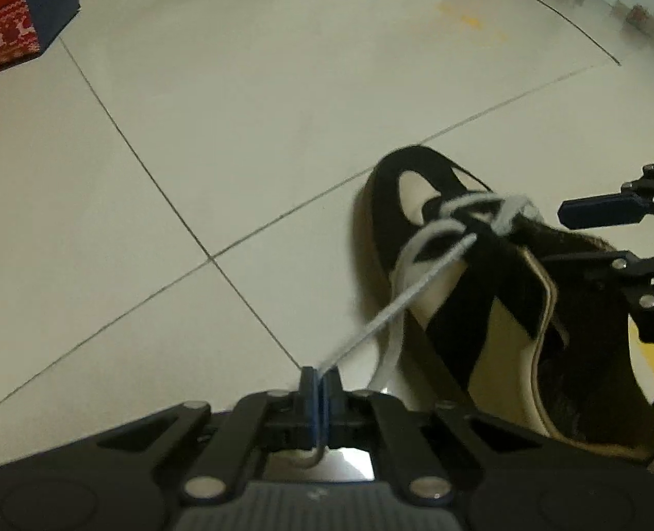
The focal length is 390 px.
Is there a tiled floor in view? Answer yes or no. yes
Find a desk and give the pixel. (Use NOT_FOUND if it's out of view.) NOT_FOUND
